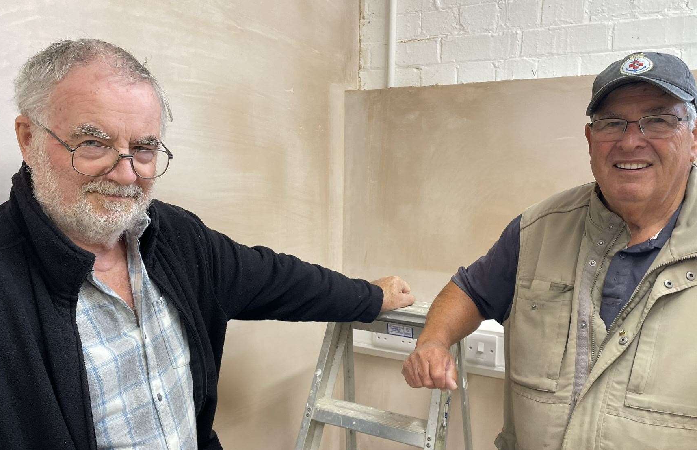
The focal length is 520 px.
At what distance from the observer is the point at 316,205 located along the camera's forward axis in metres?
1.97

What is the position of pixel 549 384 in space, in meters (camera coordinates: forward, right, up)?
(1.15, 0.44, -0.35)

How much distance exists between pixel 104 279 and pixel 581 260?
1.02 m

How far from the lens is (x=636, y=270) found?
1.11 meters

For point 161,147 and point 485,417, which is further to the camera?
point 485,417

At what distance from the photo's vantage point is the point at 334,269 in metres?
2.12

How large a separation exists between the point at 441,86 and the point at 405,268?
690mm

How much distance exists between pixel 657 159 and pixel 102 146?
108 cm

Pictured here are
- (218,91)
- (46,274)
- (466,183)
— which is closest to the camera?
(46,274)

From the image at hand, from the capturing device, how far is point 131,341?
3.34ft

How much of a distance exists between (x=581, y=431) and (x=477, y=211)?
900 millimetres

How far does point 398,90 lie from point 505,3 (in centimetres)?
47

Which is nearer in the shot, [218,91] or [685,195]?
[685,195]

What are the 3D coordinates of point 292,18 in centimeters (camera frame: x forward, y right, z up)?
(175, -19, 69)

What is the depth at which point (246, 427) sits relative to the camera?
5.60 feet

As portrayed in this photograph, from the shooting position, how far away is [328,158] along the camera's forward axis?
79.4 inches

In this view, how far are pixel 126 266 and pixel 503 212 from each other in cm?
123

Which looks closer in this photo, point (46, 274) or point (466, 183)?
point (46, 274)

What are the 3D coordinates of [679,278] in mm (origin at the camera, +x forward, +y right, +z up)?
(1029, 654, -105)

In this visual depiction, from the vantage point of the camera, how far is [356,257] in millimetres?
2131

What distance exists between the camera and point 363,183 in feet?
6.80

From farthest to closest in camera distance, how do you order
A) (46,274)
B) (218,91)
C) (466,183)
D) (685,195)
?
(466,183) → (218,91) → (685,195) → (46,274)

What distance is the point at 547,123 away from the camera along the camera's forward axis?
170 centimetres
